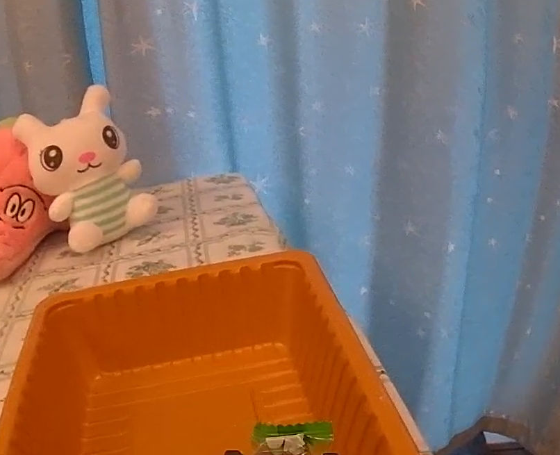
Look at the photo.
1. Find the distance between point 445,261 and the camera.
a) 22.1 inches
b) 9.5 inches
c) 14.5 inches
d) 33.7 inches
d) 33.7 inches
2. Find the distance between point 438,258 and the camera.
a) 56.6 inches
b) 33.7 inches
b) 33.7 inches
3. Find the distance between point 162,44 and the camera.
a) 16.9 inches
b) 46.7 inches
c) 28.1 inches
c) 28.1 inches
